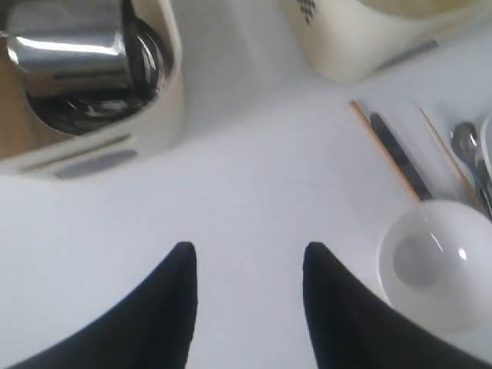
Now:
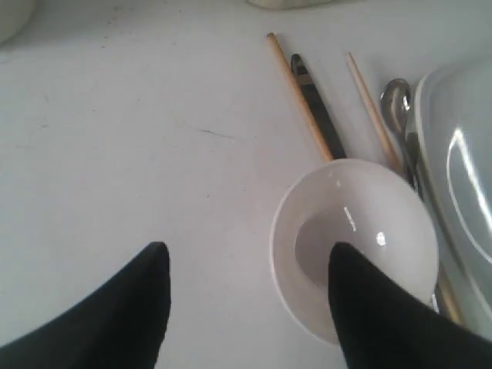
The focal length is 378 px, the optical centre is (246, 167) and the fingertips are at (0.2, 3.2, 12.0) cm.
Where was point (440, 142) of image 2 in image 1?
out of view
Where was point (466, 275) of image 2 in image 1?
out of view
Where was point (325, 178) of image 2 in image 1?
[415, 217]
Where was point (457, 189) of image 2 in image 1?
out of view
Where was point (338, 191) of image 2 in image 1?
[426, 224]
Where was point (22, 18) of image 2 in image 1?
[176, 129]
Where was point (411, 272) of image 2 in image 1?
[488, 279]
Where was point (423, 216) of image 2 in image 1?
out of view
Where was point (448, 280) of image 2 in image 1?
out of view
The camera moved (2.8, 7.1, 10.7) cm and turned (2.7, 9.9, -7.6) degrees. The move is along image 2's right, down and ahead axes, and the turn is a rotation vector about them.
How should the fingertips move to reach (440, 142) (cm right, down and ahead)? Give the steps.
Same point in image 1: out of view, so can't triangulate
Depth ≈ 31.3 cm
Right of the camera ≈ 15.9 cm
Down from the camera ≈ -2.1 cm
From the fingertips = (right, down, depth) − fingertips = (15.9, -2.1, 31.3) − (0.2, 3.2, 12.0) = (15.7, -5.3, 19.3) cm
Between the fingers? no
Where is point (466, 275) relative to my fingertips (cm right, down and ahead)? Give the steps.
Same point in image 1: out of view, so can't triangulate
Depth ≈ 29.7 cm
Right of the camera ≈ 17.0 cm
Down from the camera ≈ 8.4 cm
From the fingertips = (right, down, depth) − fingertips = (17.0, 8.4, 29.7) − (0.2, 3.2, 12.0) = (16.8, 5.2, 17.7) cm
Between the fingers? no
